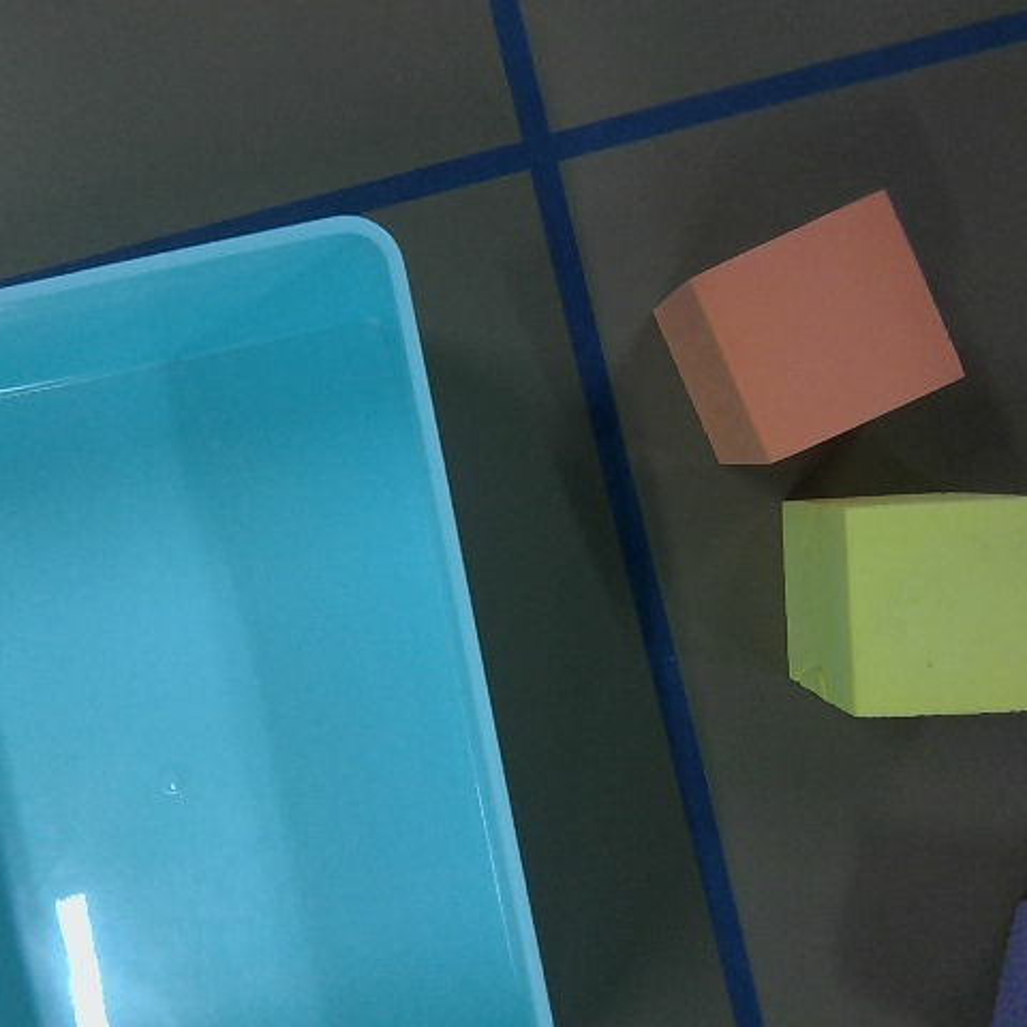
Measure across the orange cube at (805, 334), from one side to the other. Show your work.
True size: about 6.0 cm
Edge pixels: (765, 244), (848, 429)
Size in pixels = sqrt((848 - 765)^2 + (429 - 244)^2) = 203 px
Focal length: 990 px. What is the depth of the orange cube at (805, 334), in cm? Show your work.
Depth = focal length * true size / size in pixels = 990 * 6.0 / 203 = 29.3 cm
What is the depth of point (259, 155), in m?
0.352
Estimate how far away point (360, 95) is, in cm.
34.9
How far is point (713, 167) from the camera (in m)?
0.345
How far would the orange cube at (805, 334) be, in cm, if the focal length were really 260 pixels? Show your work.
Depth = focal length * true size / size in pixels = 260 * 6.0 / 203 = 7.7 cm
